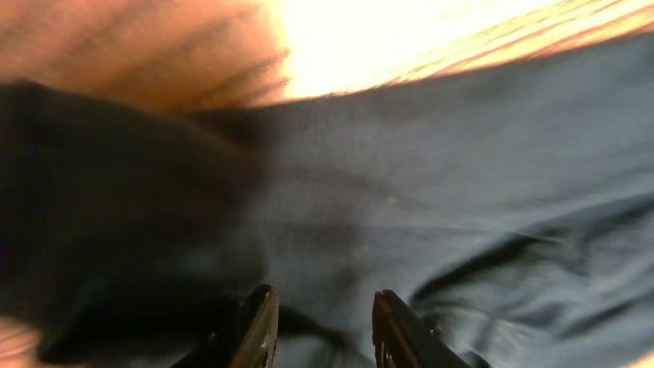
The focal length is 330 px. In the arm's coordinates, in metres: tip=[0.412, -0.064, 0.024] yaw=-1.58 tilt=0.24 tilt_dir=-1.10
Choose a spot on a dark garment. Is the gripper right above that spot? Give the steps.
Dark garment: at (451, 189)
Where the gripper would land: (310, 256)
Offset right in the picture ≈ 0.054 m
Offset up in the picture ≈ 0.020 m
Picture right, in the arm's axes = (cos(yaw), sin(yaw)) = (cos(-1.58), sin(-1.58)) = (-0.009, -1.000)
Picture up, in the arm's axes = (-sin(yaw), cos(yaw)) = (1.000, -0.009)
Move = offset right · picture right + offset up · picture up = 0.054 · (-0.009, -1.000) + 0.020 · (1.000, -0.009) = (0.020, -0.054) m
Goal = tip + move = (0.412, -0.064) + (0.020, -0.054) = (0.432, -0.118) m
Length of the move = √(0.020² + (-0.054)²) = 0.058 m
Lined up (within 0.02 m)? 0.058 ≥ 0.02, so no
